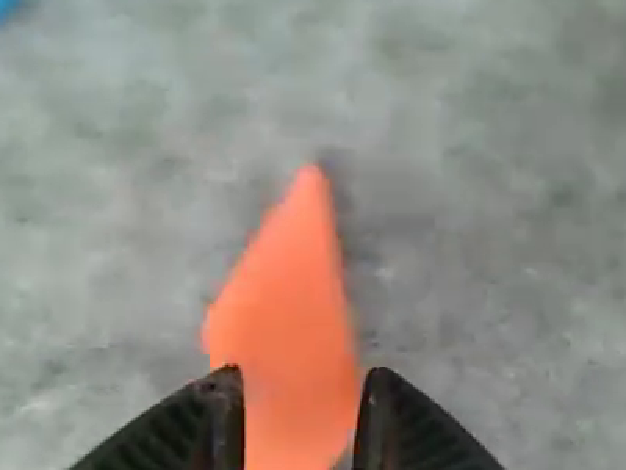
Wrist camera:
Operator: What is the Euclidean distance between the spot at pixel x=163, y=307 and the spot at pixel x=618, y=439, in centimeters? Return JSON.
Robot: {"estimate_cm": 10}
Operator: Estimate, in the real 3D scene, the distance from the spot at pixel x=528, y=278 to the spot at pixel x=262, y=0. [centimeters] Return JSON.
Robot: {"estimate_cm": 7}
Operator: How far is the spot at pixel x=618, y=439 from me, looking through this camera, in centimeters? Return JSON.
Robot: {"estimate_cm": 15}
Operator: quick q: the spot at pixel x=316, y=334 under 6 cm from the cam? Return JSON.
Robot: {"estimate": false}
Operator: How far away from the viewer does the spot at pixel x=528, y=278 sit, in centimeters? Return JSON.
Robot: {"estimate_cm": 14}
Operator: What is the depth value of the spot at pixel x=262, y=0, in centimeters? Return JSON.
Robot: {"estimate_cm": 12}
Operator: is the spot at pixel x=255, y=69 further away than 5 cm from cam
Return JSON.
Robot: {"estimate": true}
